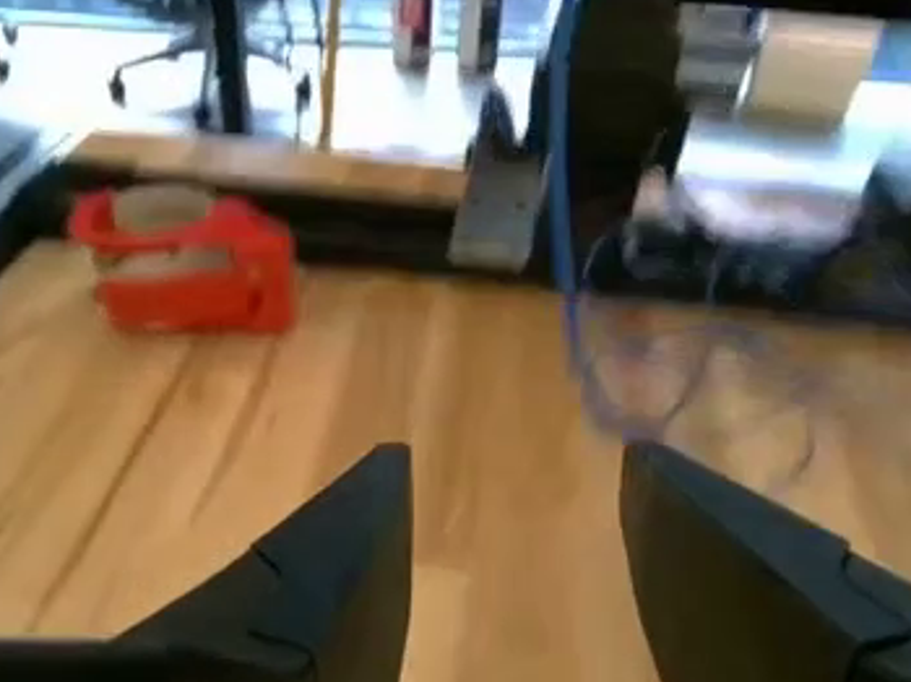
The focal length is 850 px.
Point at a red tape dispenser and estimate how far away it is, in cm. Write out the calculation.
Position in the image: (191, 251)
Opposite edges: (94, 256), (292, 260)
Apparent span = √((292 - 94)² + (260 - 256)²) = 198 px
Real span ≈ 10.7 cm
Depth = focal length × real span / apparent span = 850 × 10.7 / 198 = 45.9 cm
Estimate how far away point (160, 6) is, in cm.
273.1
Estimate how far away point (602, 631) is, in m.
0.338
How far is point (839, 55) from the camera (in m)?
2.837
